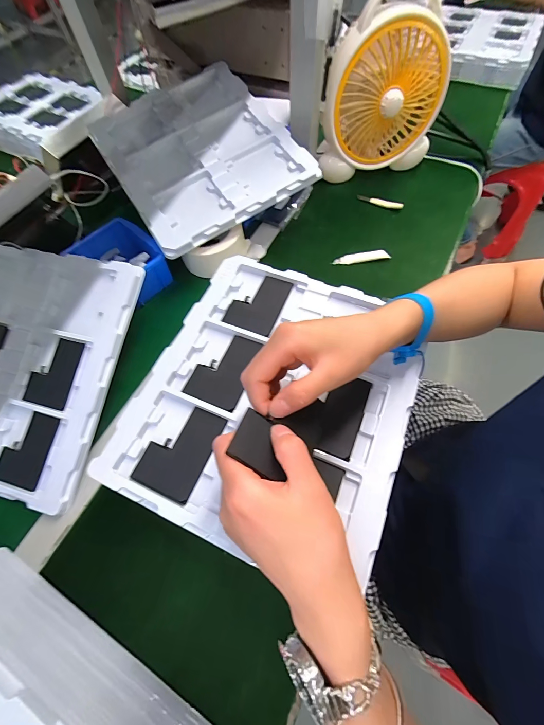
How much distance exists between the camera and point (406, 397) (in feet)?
1.058

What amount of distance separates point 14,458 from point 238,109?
636mm

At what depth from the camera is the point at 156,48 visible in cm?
61.6

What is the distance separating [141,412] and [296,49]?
552 mm

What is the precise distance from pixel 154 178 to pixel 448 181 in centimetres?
55.3

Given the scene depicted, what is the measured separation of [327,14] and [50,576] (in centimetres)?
76.5

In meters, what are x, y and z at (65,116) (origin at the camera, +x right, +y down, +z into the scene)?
(-0.457, -0.542, 0.672)

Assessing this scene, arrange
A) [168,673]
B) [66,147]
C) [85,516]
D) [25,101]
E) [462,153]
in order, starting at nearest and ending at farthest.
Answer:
[168,673], [85,516], [66,147], [462,153], [25,101]

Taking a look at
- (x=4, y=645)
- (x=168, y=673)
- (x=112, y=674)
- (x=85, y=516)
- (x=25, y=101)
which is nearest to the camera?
(x=4, y=645)

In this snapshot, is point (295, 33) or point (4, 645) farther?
point (295, 33)

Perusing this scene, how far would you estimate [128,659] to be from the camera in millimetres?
296

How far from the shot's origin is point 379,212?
574 mm

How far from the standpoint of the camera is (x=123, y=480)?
11.84 inches

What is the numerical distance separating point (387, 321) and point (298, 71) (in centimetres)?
48.5

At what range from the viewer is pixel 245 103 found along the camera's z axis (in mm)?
526

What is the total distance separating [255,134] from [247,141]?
0.023 metres

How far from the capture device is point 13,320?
41.7cm

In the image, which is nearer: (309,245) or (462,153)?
(309,245)

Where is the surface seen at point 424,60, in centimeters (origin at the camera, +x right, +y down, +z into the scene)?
(26.1, -51.7, 52.2)

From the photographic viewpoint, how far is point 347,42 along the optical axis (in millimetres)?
470

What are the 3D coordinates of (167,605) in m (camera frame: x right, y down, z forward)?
(-0.113, 0.264, 0.331)

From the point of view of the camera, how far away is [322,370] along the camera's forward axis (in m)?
0.228
